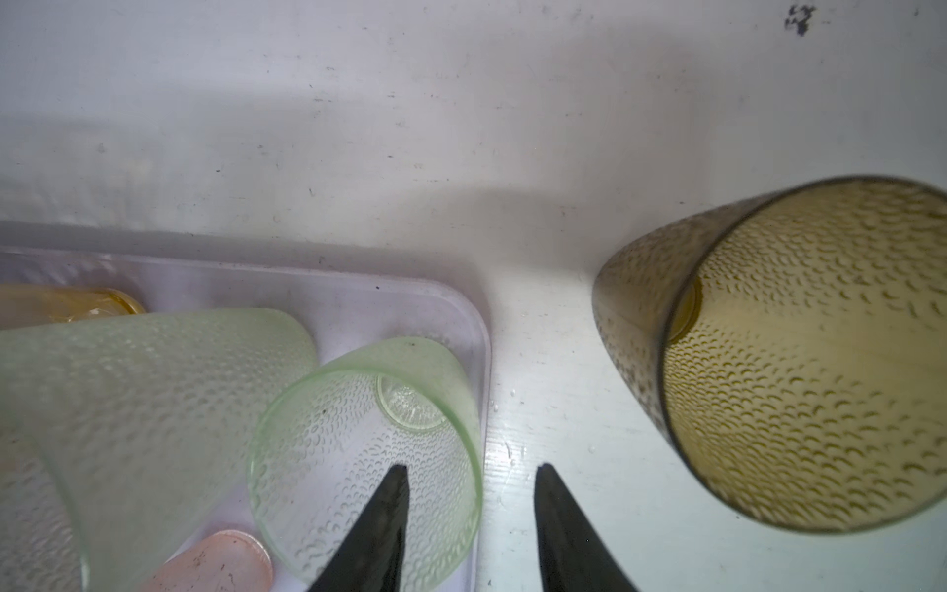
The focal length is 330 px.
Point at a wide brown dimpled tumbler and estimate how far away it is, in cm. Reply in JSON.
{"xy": [771, 311], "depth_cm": 12.3}
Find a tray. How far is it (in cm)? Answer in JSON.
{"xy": [353, 309], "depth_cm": 17.3}
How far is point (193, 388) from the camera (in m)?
0.101
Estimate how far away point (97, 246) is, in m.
0.181
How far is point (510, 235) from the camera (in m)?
0.167
